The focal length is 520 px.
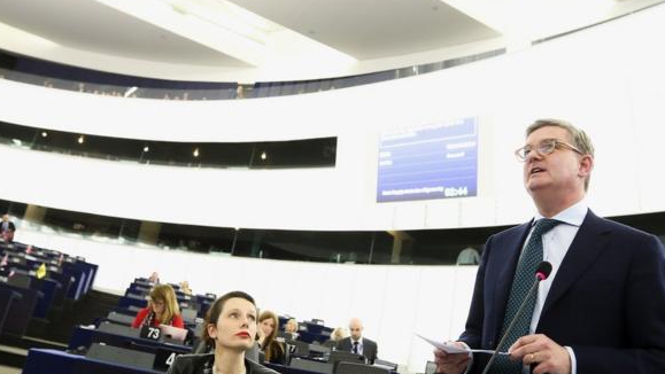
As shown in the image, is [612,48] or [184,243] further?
[184,243]

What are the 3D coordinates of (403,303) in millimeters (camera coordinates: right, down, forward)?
(1422, 2389, 10434)

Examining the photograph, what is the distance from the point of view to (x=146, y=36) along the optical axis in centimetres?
1505

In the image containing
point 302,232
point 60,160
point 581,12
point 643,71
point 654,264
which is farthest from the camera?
point 60,160

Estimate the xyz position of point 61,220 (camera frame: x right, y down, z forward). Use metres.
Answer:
(-7.86, 0.99, 14.55)

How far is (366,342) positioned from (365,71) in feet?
24.2

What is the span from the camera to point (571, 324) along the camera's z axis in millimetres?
1184

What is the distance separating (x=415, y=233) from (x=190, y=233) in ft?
20.8

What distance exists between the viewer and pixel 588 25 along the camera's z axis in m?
10.1

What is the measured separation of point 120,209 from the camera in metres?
14.5

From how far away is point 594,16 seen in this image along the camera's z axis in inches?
404

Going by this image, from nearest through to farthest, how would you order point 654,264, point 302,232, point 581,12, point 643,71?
point 654,264, point 643,71, point 581,12, point 302,232

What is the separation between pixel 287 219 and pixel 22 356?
27.5 feet

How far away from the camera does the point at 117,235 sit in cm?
1409

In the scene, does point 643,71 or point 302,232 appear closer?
point 643,71

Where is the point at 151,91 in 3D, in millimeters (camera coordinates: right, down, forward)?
(-5720, -2949, 16354)

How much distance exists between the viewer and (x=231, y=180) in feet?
46.5

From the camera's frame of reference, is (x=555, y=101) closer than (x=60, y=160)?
Yes

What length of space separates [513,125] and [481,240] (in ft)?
7.29

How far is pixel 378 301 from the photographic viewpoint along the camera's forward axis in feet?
35.4

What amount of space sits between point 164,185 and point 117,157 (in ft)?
6.55

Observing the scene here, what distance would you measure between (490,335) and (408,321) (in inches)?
367

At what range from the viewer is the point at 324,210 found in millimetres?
12584
